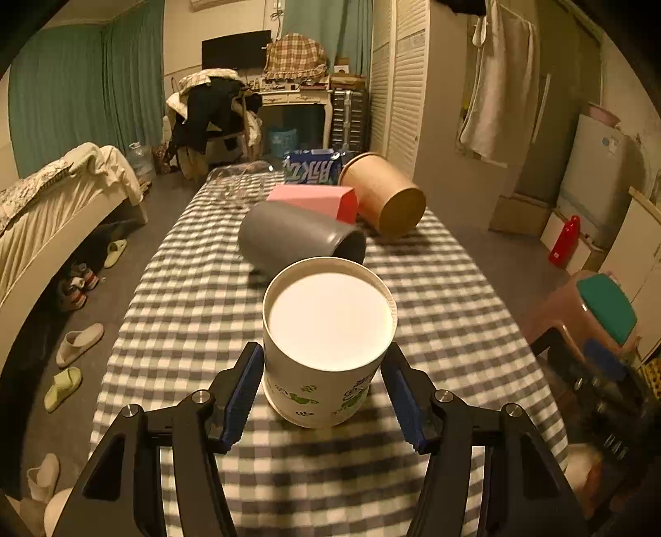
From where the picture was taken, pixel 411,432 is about 70 mm away.
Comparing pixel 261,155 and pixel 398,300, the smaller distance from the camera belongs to pixel 398,300.
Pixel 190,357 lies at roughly 177 mm from the camera.
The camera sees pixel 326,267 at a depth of 115 mm.
